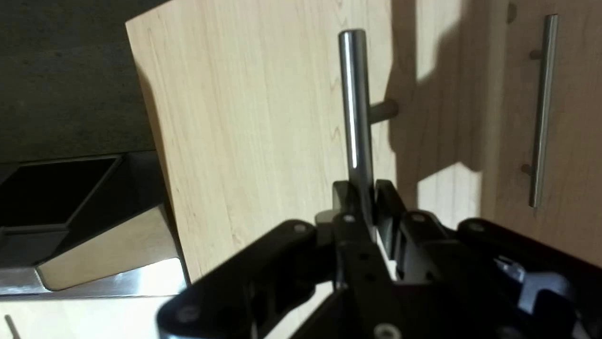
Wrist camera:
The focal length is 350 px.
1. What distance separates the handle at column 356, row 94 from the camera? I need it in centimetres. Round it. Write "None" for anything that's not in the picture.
15
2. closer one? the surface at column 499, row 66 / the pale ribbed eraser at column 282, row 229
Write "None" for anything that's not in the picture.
None
